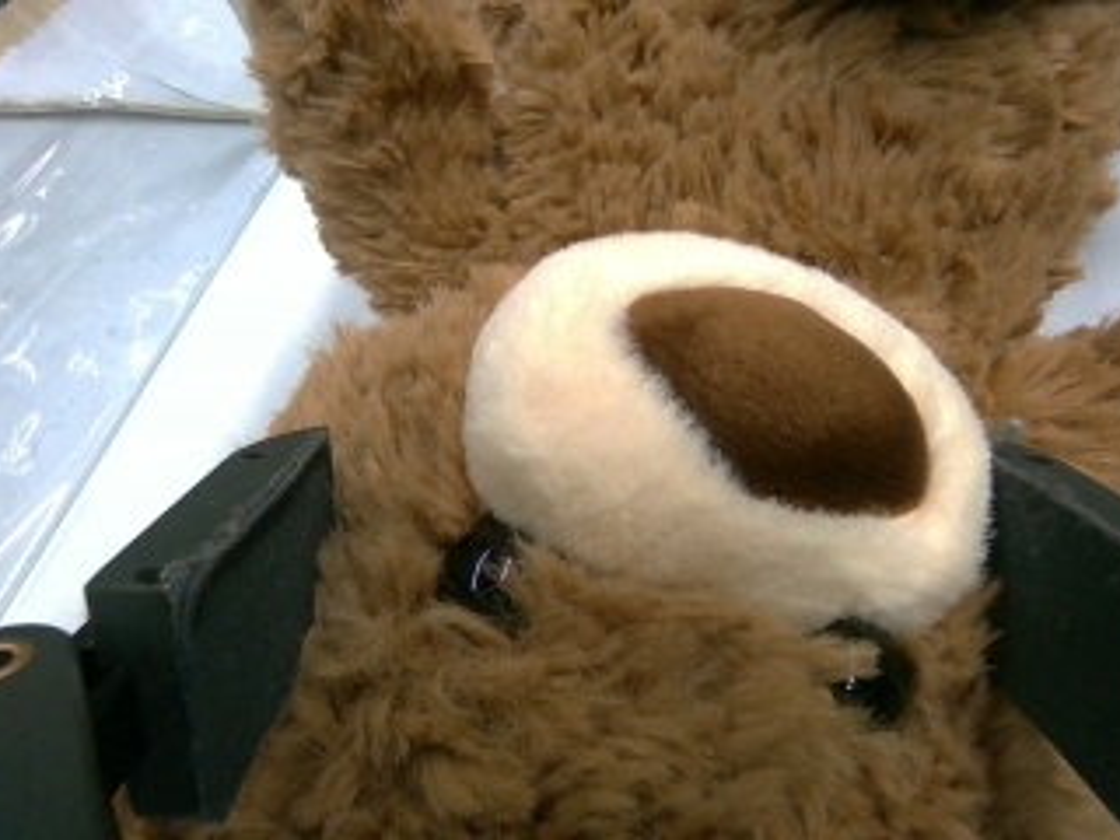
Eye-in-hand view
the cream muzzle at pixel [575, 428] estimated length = 6 cm
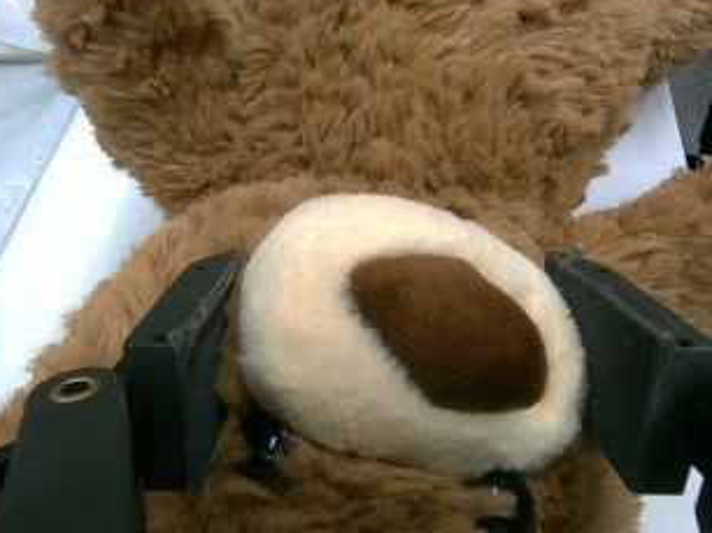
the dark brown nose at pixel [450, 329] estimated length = 3 cm
